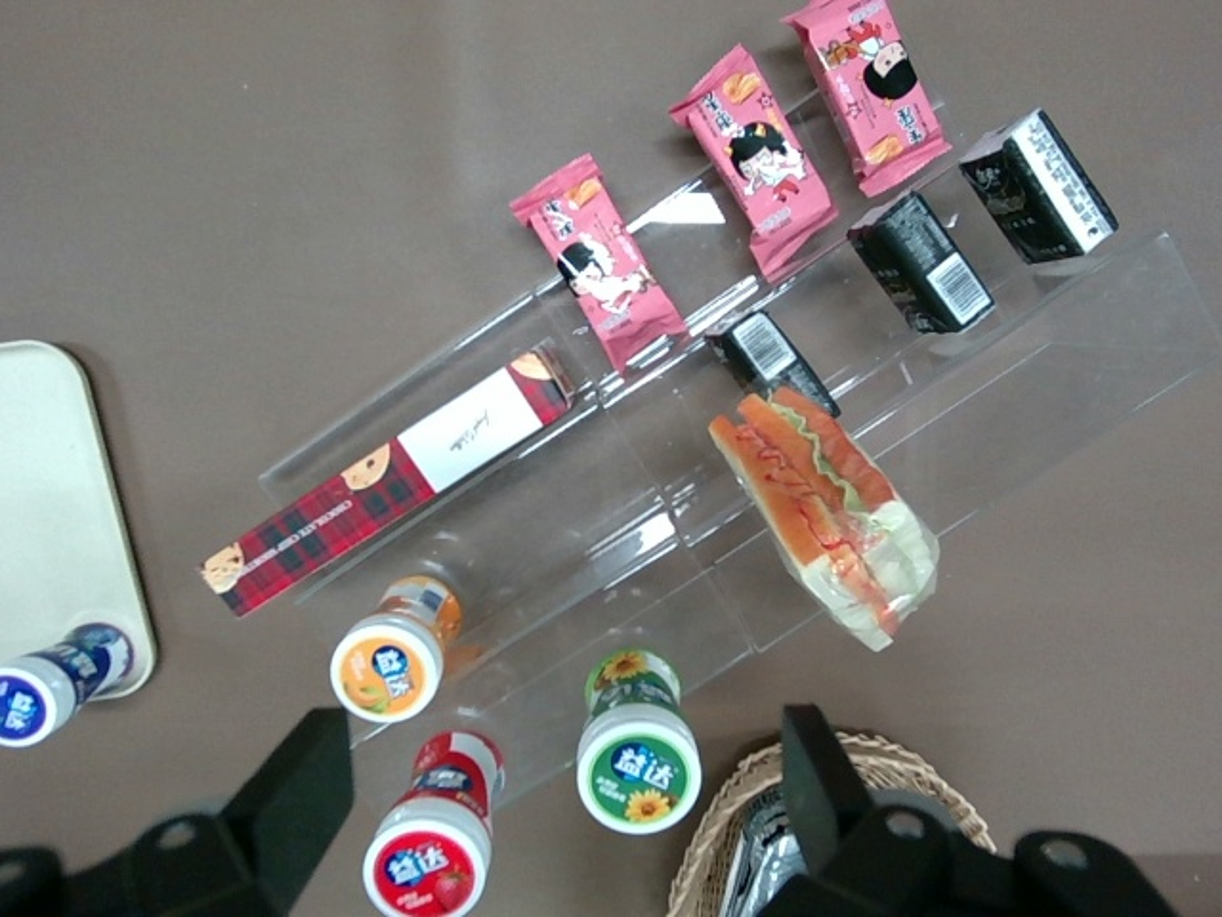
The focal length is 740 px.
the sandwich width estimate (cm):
5
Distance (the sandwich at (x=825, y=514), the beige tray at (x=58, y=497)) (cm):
54
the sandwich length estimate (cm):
12
